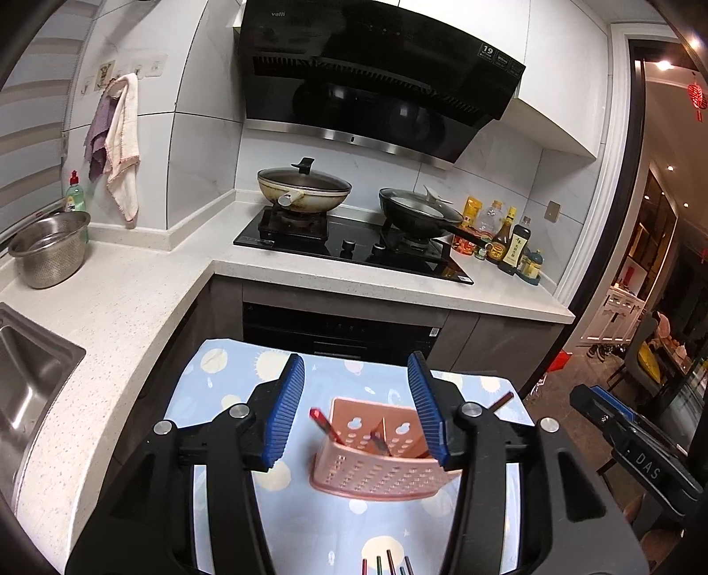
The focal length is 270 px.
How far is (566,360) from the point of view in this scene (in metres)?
1.193

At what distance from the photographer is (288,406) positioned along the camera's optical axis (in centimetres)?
9.5

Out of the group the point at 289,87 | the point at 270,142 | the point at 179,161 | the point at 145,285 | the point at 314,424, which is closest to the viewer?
the point at 314,424

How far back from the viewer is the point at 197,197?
28.18 inches

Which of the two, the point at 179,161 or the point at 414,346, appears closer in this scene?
the point at 179,161

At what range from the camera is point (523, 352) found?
935 mm

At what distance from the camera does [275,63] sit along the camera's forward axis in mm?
638

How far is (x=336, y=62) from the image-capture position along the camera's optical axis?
0.619 meters

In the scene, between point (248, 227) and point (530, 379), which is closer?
point (248, 227)

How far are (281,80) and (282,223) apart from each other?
533 millimetres

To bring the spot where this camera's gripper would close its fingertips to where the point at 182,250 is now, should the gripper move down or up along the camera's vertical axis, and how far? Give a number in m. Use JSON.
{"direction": "up", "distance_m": 0.130}

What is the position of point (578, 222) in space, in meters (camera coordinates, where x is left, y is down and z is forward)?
(-0.976, -0.282, 0.866)

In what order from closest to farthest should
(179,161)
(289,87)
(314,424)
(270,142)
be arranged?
1. (314,424)
2. (179,161)
3. (289,87)
4. (270,142)

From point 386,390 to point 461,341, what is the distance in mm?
495

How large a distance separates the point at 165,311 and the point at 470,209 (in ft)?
4.117

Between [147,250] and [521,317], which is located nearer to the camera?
[147,250]

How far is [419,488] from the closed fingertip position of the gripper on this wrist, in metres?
0.273

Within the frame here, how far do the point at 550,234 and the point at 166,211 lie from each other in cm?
149.6

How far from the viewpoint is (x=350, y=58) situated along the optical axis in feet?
1.972

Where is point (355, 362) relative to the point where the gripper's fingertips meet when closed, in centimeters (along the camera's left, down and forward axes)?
(-0.3, 10.0, 34.2)

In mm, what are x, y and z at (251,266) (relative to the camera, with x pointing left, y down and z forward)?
(252, -49, 633)

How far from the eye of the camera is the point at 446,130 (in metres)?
0.898

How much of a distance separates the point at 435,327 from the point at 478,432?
77.3cm

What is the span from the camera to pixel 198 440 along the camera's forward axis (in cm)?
6.6

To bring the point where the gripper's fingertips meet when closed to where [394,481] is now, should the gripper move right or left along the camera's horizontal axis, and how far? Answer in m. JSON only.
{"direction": "right", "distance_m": 0.045}

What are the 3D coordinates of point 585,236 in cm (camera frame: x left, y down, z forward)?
(-96.3, -20.9, 81.6)

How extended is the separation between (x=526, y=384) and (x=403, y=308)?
0.897 m
